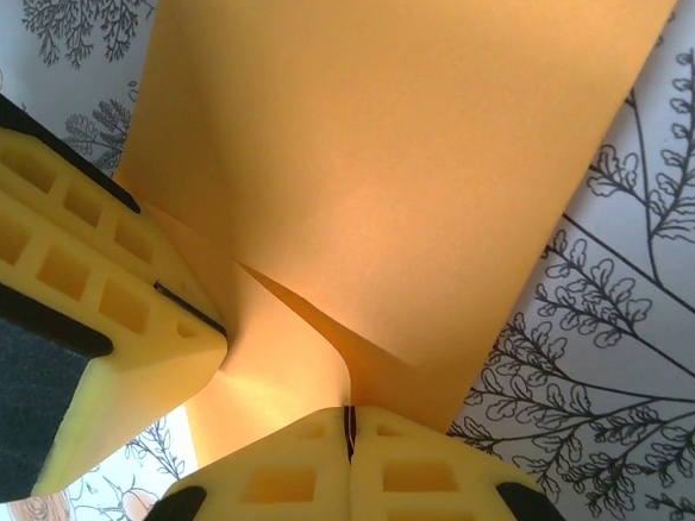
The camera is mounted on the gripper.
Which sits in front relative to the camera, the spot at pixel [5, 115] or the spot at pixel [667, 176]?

The spot at pixel [667, 176].

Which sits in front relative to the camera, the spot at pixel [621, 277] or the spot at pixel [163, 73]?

The spot at pixel [621, 277].

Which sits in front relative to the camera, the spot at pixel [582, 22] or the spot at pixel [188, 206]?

The spot at pixel [582, 22].

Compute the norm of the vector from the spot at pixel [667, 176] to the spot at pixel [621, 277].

Approximately 1.6cm.

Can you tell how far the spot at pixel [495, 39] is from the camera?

Approximately 7.2cm.

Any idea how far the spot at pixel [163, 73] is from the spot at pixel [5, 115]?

Approximately 3.3cm.

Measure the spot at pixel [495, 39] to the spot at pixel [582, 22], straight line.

Approximately 1.2cm.

